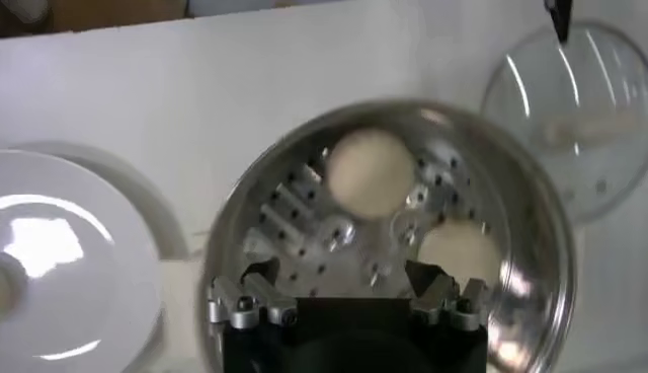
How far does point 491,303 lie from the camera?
1.076 ft

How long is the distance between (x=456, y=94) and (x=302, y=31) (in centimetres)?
22.4

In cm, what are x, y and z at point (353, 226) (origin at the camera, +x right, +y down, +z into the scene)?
(2.4, 3.6, 30.9)

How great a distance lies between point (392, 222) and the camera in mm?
313

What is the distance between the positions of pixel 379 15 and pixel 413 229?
11.43 inches

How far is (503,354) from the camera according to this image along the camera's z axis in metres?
0.298

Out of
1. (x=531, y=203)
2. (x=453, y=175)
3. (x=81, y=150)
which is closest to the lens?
(x=531, y=203)

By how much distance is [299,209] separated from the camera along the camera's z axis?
11.91 inches

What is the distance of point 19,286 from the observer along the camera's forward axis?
414mm

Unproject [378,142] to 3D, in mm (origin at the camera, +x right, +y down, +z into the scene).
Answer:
(42, -38, 276)

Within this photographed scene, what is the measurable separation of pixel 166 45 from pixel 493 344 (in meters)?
0.488

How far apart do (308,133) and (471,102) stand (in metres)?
0.322

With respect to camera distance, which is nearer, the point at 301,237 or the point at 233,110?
the point at 301,237

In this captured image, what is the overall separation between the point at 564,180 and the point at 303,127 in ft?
1.478

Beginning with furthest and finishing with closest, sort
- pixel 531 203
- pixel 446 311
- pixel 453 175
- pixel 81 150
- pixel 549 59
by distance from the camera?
1. pixel 549 59
2. pixel 81 150
3. pixel 453 175
4. pixel 531 203
5. pixel 446 311

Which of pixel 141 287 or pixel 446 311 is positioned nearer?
pixel 446 311

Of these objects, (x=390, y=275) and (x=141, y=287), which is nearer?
(x=390, y=275)

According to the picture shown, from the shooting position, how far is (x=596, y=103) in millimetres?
480

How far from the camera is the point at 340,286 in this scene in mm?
314

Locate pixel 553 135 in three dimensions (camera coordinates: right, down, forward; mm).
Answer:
(327, -76, 476)

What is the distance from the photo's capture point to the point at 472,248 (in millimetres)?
287

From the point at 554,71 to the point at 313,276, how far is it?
1.463 ft

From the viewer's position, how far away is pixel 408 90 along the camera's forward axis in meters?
0.448
